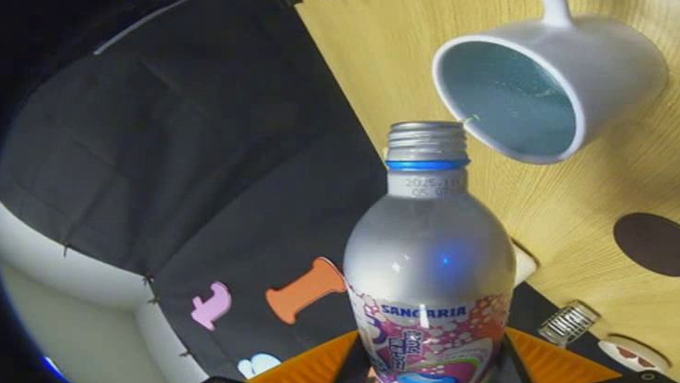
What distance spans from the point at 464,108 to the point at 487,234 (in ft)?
0.231

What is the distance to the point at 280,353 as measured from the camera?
701 millimetres

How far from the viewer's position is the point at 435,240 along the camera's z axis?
0.275 feet

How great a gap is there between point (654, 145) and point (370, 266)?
17.4 cm

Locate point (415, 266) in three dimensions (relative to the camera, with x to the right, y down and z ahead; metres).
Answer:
(0.021, 0.025, 0.083)

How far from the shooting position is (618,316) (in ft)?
0.826

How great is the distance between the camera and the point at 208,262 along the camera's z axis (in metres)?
0.868

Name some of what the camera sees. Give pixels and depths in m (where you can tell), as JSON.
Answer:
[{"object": "white cup", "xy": [555, 82]}, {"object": "silver bottle", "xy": [427, 270], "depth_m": 0.081}, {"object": "round dark brown coaster", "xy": [658, 244], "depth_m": 0.132}, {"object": "small silver cap", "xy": [568, 323], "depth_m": 0.357}]

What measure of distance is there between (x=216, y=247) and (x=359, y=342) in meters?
0.851

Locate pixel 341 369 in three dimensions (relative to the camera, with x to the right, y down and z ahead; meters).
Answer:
(-0.004, 0.075, 0.096)

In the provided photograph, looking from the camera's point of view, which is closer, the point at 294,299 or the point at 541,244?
the point at 541,244

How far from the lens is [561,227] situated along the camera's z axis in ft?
0.867

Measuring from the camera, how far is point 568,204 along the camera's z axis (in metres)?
0.225

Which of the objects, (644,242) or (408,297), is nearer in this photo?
(408,297)

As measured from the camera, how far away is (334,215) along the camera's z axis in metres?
0.795

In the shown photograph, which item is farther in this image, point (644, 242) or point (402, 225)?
point (644, 242)

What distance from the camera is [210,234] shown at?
0.891 m

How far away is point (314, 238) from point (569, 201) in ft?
2.119
